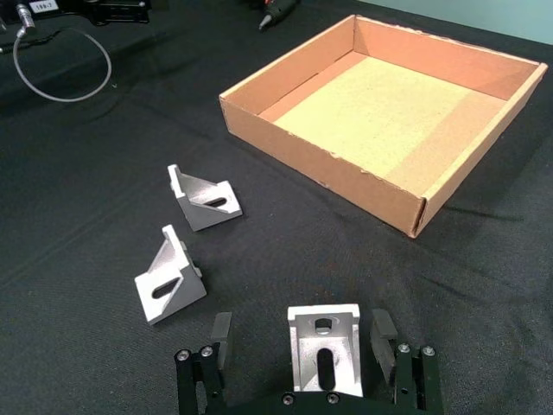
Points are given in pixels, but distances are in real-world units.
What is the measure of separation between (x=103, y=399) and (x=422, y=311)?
0.624 ft

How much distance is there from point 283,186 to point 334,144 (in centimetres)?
6.5

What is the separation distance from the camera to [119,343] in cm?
20.8

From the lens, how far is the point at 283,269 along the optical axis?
0.23 m

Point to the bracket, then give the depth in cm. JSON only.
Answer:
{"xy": [324, 350], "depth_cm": 17.9}

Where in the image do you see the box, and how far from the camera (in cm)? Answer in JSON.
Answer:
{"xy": [320, 159], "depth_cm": 25.5}

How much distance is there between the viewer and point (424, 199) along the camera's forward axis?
0.680 ft

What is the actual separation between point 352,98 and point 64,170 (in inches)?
11.38

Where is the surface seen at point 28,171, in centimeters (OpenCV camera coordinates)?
(-23.7, -3.5, 32.3)

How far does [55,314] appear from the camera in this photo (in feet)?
0.74

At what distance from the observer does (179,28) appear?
507 mm

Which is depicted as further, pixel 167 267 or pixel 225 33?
pixel 225 33

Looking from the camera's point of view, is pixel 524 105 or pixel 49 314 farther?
pixel 524 105

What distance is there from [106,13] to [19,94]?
19.2 centimetres

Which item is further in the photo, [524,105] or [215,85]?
[215,85]

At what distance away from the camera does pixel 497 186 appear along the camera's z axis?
260 millimetres

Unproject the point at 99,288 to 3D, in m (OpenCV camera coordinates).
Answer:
(-0.122, 0.056, 0.234)

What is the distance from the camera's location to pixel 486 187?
0.853ft

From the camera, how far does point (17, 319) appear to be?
22.5 centimetres
